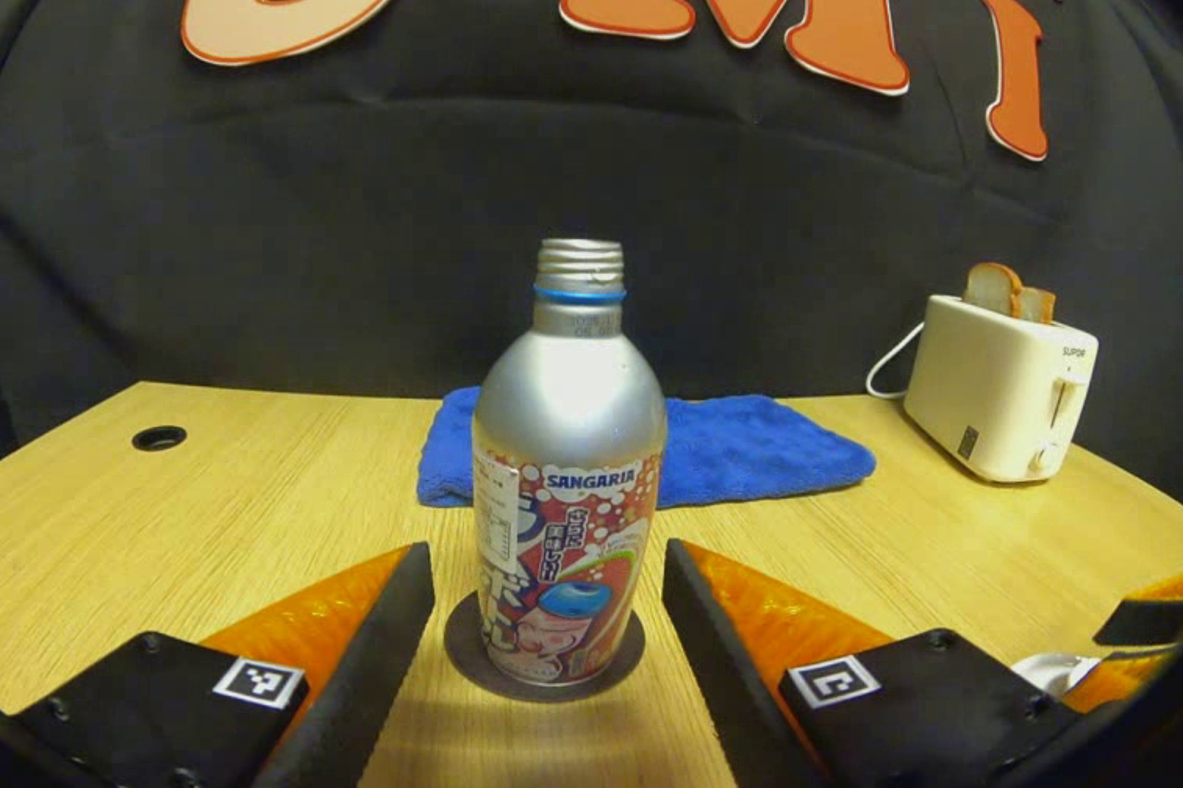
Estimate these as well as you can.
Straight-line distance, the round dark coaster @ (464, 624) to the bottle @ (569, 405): 16 centimeters.
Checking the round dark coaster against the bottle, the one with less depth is the bottle.
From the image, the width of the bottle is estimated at 6 centimeters.
